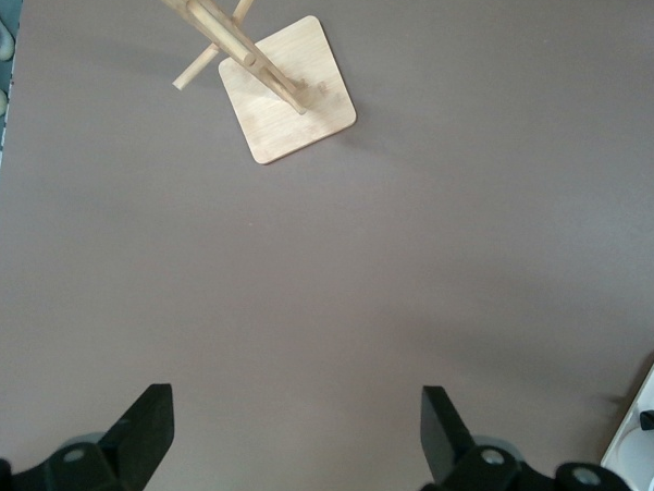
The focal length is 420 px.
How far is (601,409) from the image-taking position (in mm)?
584

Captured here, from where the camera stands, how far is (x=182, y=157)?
649mm

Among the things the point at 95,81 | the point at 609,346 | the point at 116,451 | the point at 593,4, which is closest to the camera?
the point at 116,451

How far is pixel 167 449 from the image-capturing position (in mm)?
143

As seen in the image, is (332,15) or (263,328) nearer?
(332,15)

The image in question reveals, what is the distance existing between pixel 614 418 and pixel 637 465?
5.9cm

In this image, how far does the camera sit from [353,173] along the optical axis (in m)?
0.608

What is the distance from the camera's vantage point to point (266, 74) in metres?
0.469

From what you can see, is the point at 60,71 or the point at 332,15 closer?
the point at 332,15

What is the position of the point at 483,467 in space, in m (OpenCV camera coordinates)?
(0.038, 0.054, 0.102)

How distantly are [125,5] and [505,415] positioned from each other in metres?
0.834

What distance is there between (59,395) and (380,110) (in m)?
0.729

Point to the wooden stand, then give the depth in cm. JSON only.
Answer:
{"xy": [287, 98], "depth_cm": 49.3}

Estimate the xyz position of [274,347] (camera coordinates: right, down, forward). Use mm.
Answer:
(-82, 160, 657)

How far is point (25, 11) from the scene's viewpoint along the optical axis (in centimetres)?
66.6

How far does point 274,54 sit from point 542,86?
365 millimetres

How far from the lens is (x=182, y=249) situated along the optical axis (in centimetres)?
66.6

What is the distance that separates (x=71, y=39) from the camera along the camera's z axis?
0.659m
